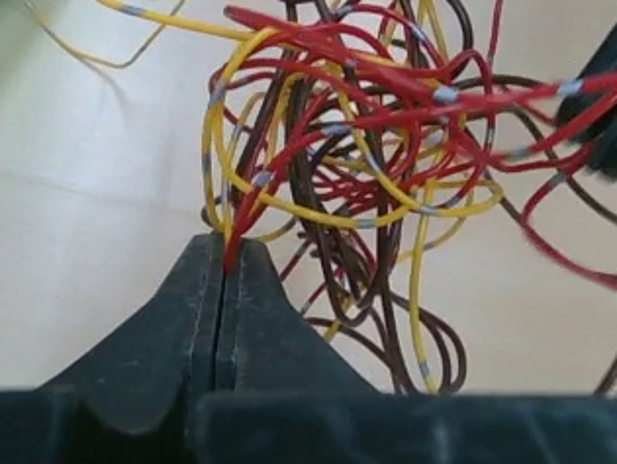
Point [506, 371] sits 0.314m from the camera.
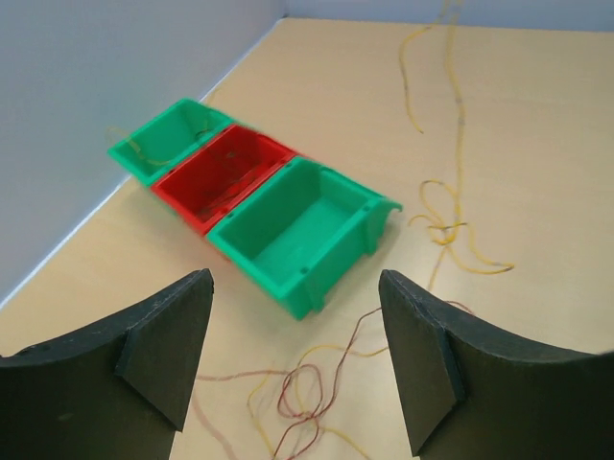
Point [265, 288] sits 0.338m from the camera.
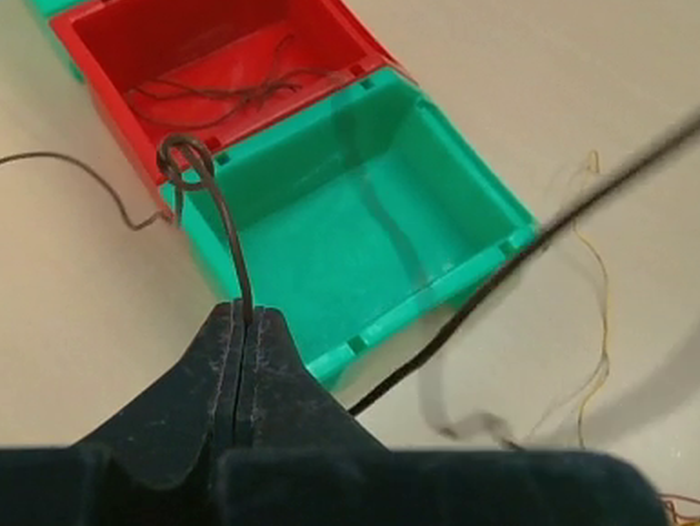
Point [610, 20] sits 0.523m from the camera.
